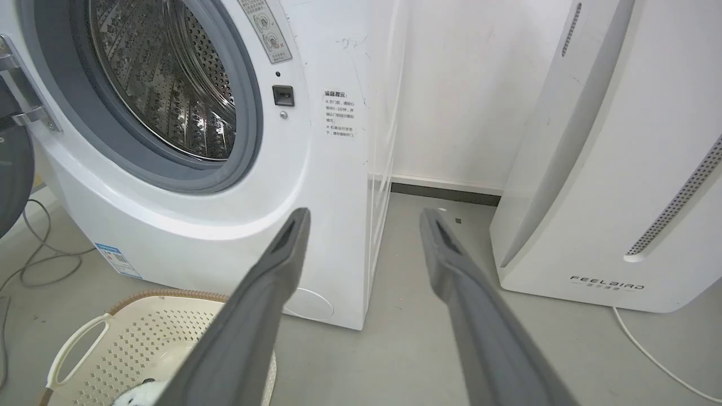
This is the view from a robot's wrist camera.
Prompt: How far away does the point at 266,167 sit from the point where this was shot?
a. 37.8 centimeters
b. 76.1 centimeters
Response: a

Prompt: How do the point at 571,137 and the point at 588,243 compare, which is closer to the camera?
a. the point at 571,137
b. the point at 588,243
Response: a

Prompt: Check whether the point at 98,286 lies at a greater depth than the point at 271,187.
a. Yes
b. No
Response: a

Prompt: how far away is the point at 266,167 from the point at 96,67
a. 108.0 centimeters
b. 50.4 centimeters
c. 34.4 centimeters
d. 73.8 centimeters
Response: c

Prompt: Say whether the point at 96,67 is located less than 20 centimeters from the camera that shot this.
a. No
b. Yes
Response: a

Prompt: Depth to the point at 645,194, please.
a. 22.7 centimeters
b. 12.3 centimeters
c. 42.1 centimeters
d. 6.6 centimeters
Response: c

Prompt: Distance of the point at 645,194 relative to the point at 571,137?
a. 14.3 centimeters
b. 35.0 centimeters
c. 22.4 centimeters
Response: a

